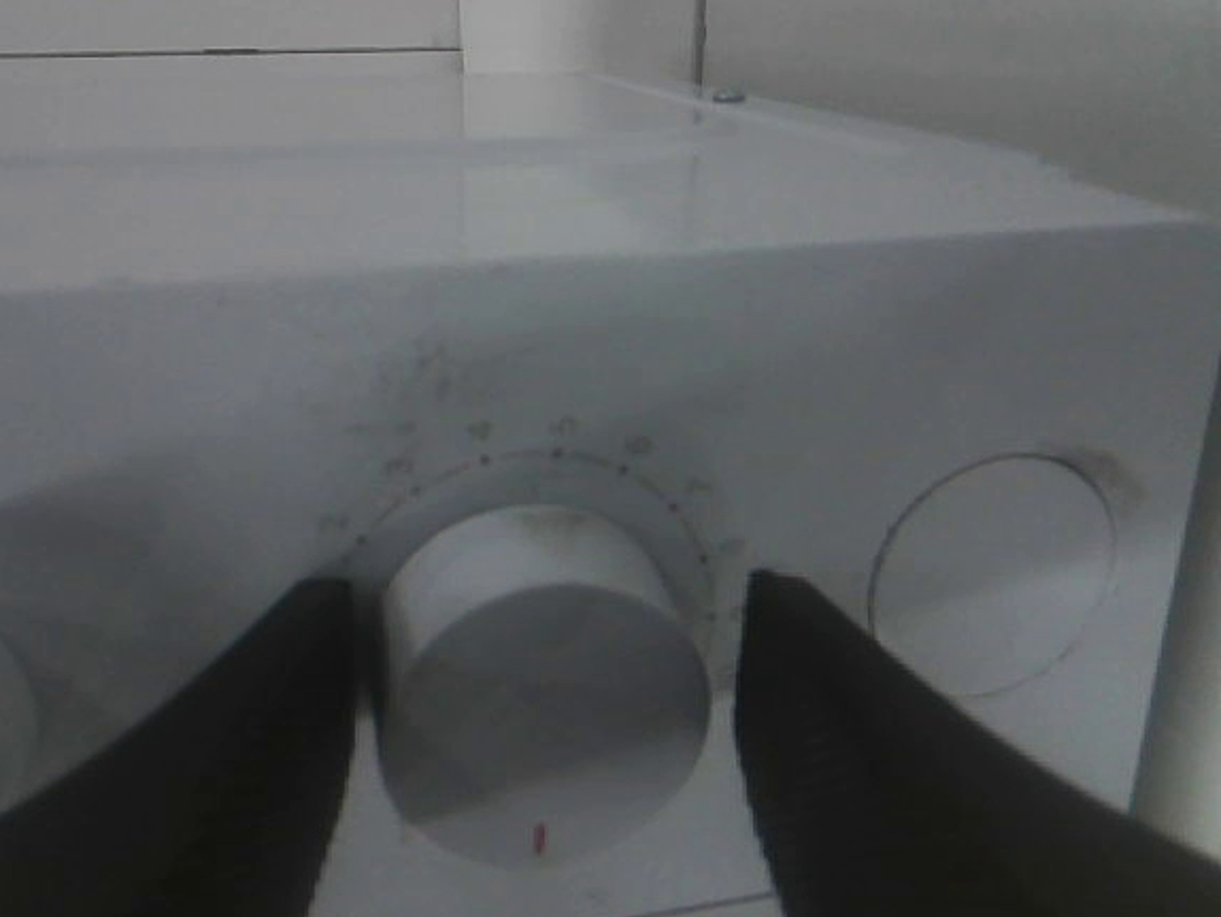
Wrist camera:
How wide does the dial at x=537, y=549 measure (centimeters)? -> 3.5 cm
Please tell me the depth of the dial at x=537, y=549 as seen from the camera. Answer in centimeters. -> 11.3 cm
